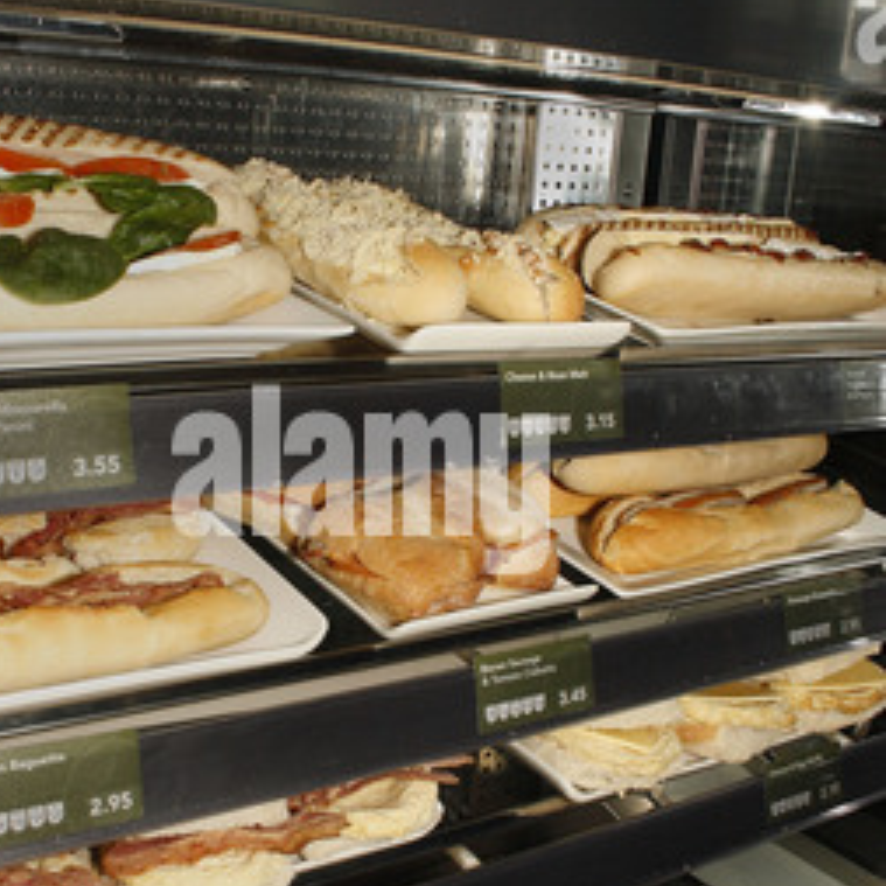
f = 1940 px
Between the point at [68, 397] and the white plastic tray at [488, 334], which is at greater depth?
The white plastic tray at [488, 334]
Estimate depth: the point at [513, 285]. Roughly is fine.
96 cm
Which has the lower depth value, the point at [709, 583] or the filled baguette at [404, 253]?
The filled baguette at [404, 253]
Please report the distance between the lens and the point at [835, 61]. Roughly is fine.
97 cm
